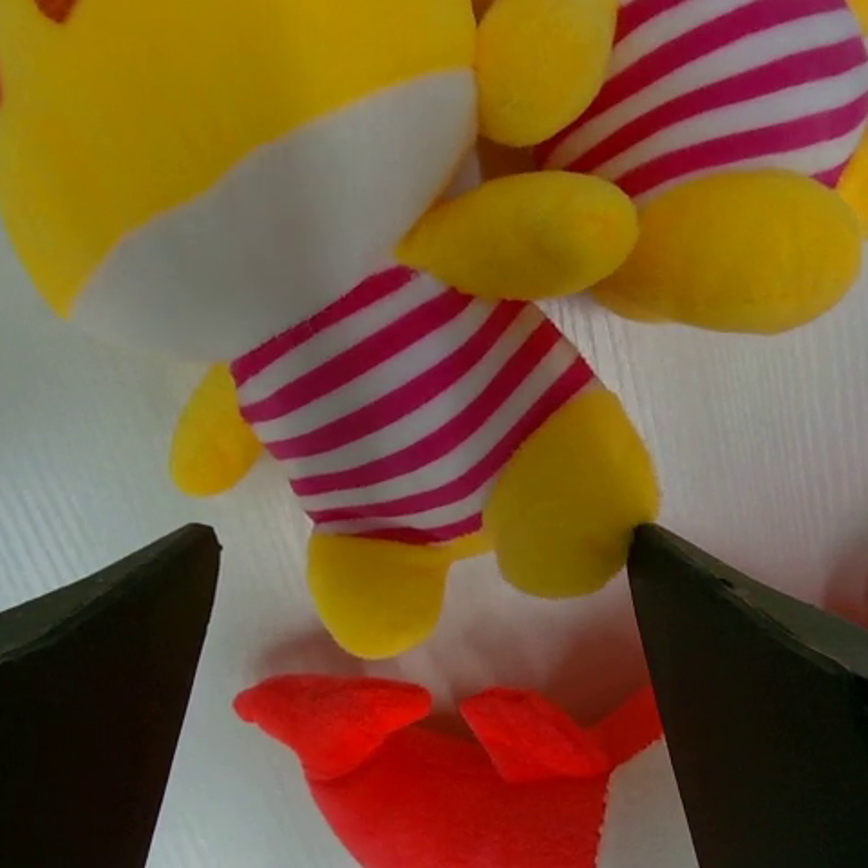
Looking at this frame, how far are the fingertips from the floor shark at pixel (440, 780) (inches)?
4.2 inches.
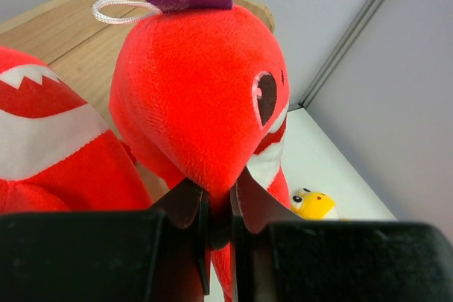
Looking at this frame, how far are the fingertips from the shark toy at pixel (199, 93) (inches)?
2.0 inches.
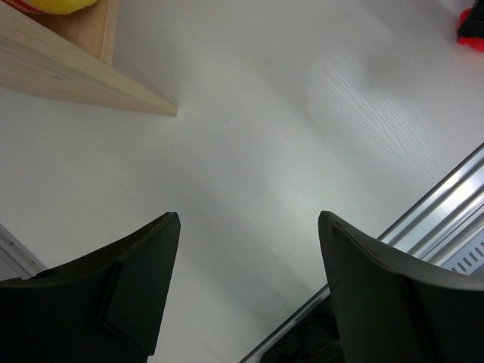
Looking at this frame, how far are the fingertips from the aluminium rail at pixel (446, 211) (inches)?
15.7 inches.
